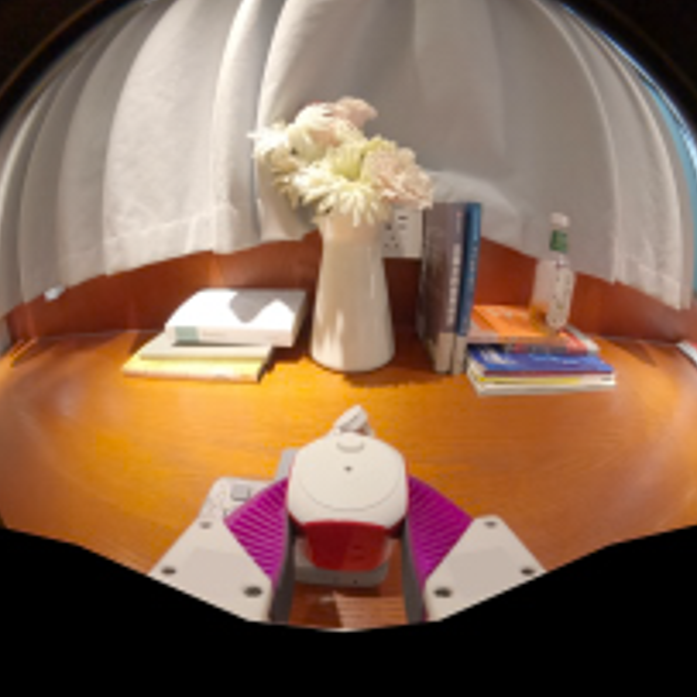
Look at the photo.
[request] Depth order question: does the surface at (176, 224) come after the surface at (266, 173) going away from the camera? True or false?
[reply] True.
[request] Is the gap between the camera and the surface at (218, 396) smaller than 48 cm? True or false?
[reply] True.
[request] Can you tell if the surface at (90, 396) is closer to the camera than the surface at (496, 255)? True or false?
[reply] True.
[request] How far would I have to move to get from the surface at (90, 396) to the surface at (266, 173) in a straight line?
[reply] 45.2 cm.
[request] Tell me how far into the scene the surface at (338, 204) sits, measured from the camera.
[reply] 27.4 cm.
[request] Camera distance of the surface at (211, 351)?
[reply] 43.0 cm.
